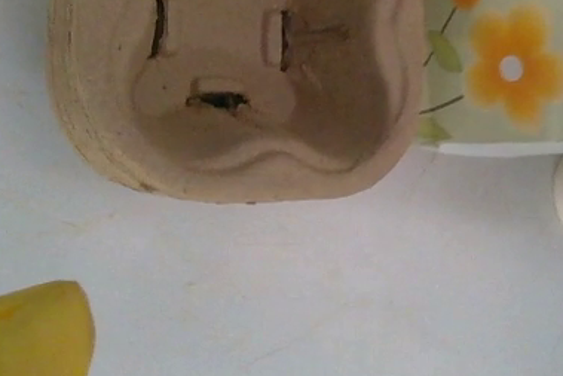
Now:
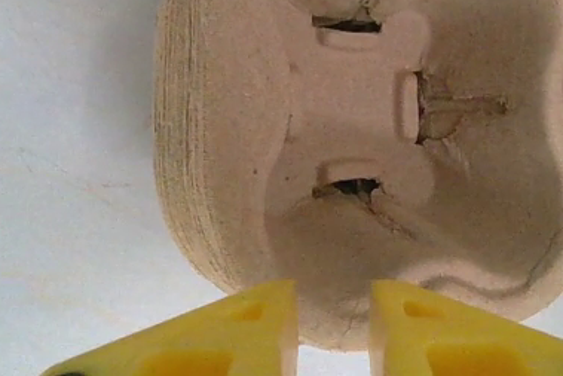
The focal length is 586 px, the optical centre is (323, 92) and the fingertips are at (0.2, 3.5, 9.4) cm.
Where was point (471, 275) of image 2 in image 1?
[303, 154]
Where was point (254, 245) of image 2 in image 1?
[116, 103]
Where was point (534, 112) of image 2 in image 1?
[367, 36]
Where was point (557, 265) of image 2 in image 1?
[378, 154]
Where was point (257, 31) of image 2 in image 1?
out of view
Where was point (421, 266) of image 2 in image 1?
[259, 142]
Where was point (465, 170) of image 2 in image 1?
[319, 90]
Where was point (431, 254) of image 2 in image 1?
[271, 137]
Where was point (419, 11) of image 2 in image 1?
out of view
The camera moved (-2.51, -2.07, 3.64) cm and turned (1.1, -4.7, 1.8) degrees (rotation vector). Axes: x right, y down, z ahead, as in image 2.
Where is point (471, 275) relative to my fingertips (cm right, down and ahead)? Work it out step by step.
Match in image 1: (303, 154)
Lens distortion: small
Without the rotation = (303, 154) rotated by (-1.1, 4.7, -1.8) degrees = (353, 165)
Shift in x = 353 − 471 = -118 px
Pixels from centre = 353 − 323 = 30 px
Depth = (focal length × move right − pixels from centre × move ahead) / shift = (586 × (-2.51) − 30 × 3.64) / (-118) = (-1470.86 − 109.2) / (-118) = -1580.06 / (-118) = 13.4 cm
Right of the camera = (x − centre x) × depth / focal length = (471 − 323) × 13.4 / 586 = 3.4 cm
Down from the camera = (y − centre y) × depth / focal length = (275 − 92) × 13.4 / 586 = 4.2 cm
From the fingertips = (right, down, depth) − fingertips = (3.4, 4.2, 13.4) − (0.2, 3.5, 9.4) = (3.2, 0.7, 4.0) cm
Would the fingertips close on that exact spot? no
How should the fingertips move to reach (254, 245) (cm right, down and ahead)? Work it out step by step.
Match in image 1: (116, 103)
Lens distortion: small
Without the rotation = (116, 103) rotated by (-1.1, 4.7, -1.8) degrees = (169, 119)
Shift in y = 119 − 245 = -126 px
Pixels from centre = 119 − 92 = 27 px
Depth = (focal length × move down − pixels from centre × move ahead) / shift = (586 × (-2.07) − 27 × 3.64) / (-126) = (-1213.02 − 98.28) / (-126) = -1311.3 / (-126) = 10.4 cm
Right of the camera = (x − centre x) × depth / focal length = (254 − 323) × 10.4 / 586 = -1.2 cm
Down from the camera = (y − centre y) × depth / focal length = (245 − 92) × 10.4 / 586 = 2.7 cm
From the fingertips = (right, down, depth) − fingertips = (-1.2, 2.7, 10.4) − (0.2, 3.5, 9.4) = (-1.4, -0.8, 1.0) cm
Would the fingertips close on that exact spot? maybe
